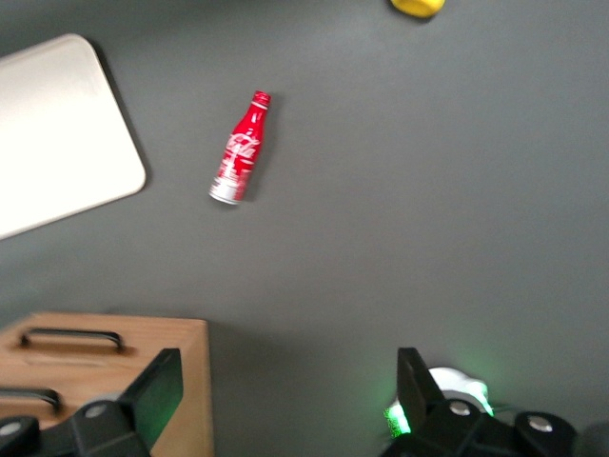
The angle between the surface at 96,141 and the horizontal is 0°.
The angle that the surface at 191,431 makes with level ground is 89°.
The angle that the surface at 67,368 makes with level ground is 89°.
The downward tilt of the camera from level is 78°.
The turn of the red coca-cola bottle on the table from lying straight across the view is 67°.
